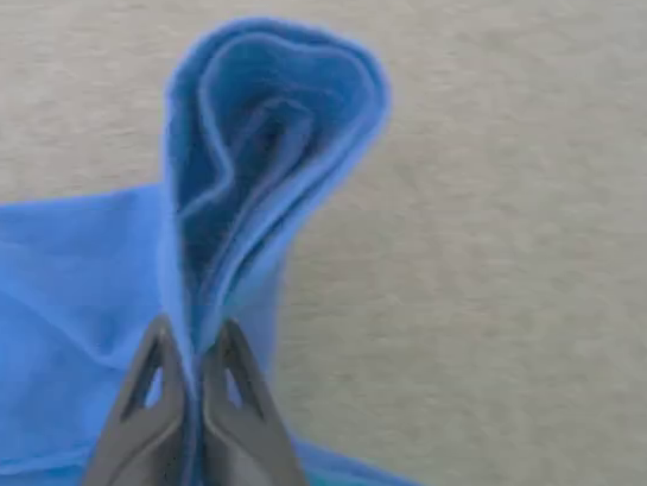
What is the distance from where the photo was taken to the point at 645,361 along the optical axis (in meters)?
0.189

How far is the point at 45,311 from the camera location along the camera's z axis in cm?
16.1

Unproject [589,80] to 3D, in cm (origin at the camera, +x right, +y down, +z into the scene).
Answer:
(8.7, -5.4, 22.4)

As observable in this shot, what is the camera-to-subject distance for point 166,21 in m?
0.211

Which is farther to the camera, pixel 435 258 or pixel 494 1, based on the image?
pixel 494 1

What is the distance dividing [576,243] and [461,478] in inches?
3.21

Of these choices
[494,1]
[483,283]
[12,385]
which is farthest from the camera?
[494,1]

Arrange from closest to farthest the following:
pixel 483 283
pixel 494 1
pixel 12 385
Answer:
pixel 12 385 < pixel 483 283 < pixel 494 1

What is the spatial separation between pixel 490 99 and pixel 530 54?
24 mm

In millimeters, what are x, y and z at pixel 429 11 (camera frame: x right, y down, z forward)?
(35, -81, 227)

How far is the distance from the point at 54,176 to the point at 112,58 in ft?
0.160

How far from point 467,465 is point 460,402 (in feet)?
0.058

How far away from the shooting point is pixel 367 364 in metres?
0.177

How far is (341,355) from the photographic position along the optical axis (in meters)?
0.176

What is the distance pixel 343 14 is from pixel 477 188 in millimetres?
78

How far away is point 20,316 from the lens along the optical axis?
0.539ft

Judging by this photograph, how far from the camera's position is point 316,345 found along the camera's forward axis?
0.176m

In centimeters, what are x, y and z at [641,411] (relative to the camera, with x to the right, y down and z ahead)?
(8.9, 4.9, 18.4)

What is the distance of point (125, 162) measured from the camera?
0.187 meters

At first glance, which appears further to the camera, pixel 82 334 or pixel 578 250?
pixel 578 250

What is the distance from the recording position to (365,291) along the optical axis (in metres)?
0.184

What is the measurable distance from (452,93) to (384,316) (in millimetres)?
82
